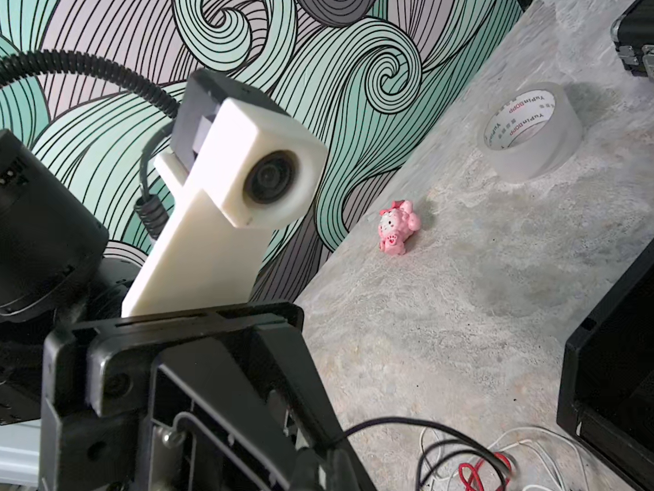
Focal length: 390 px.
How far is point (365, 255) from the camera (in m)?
0.583
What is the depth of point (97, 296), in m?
0.183
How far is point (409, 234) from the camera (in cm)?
51.3
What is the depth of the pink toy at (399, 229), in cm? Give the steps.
Actual size ≈ 6.8 cm
Opposite edges: (399, 201), (399, 254)
Size in pixels = 254 − 201 = 53 px
Depth = focal length × actual size / size in pixels = 390 × 6.8 / 53 = 50.0 cm
